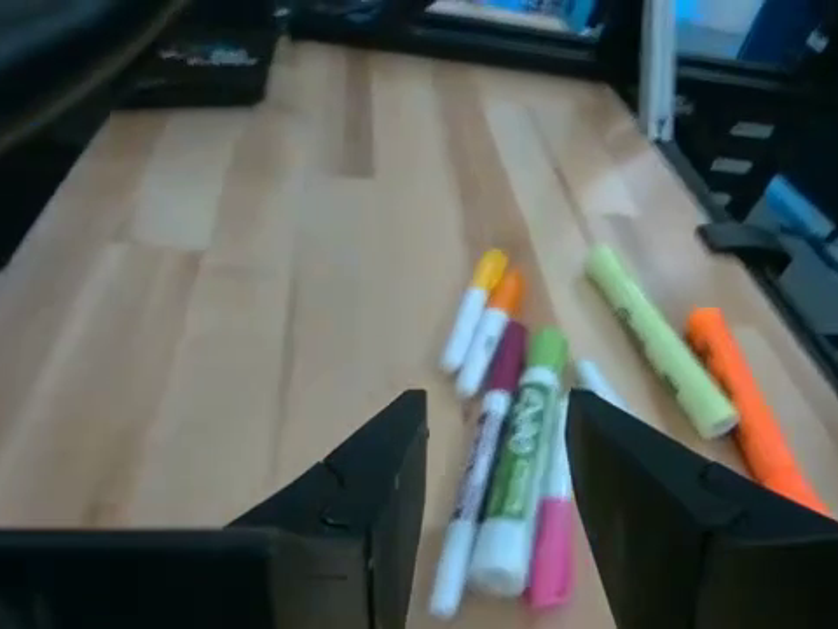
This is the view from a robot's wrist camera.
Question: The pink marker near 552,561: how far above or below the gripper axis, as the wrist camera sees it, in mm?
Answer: 83 millimetres down

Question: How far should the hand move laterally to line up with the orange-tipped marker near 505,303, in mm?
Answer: 17 millimetres to the right

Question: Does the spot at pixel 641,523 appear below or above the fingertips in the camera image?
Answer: Below

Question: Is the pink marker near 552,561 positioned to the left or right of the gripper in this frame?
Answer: Right

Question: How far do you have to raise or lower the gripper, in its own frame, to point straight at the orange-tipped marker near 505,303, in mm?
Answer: 31 millimetres down

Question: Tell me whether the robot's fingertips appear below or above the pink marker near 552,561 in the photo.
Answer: Above

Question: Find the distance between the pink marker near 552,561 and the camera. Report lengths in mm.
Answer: 186 millimetres

